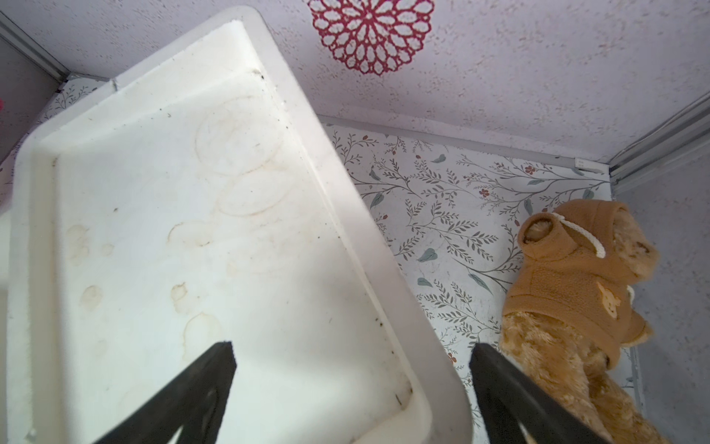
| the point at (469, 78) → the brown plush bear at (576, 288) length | 30.0 cm |
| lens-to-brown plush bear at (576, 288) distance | 27.5 cm |
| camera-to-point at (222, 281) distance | 14.2 cm |
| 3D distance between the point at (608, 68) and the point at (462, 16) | 20.1 cm |
